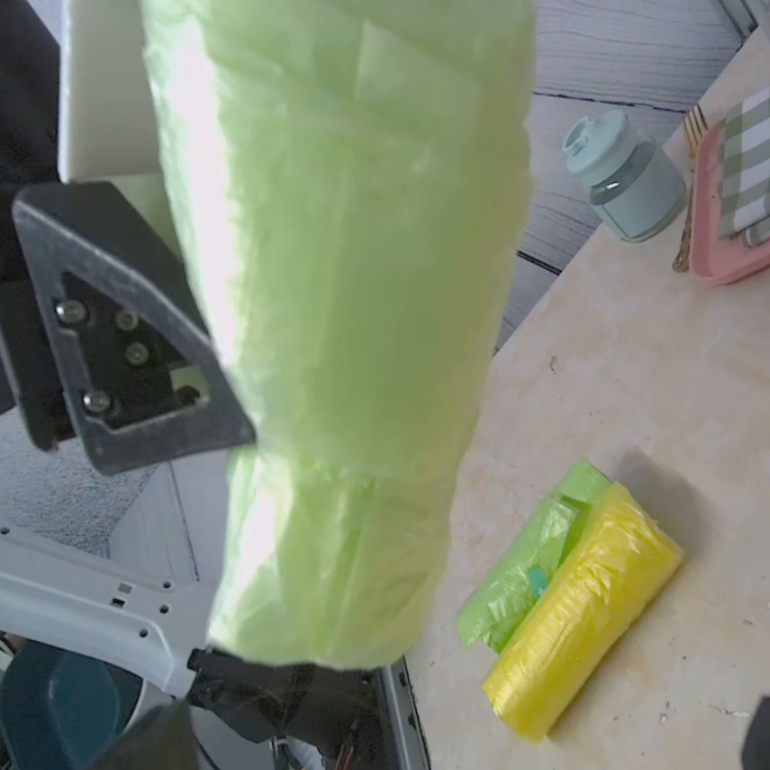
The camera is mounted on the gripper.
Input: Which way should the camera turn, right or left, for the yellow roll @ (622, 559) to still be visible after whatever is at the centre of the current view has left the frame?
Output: Right
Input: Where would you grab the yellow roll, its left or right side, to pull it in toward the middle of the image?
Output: Left
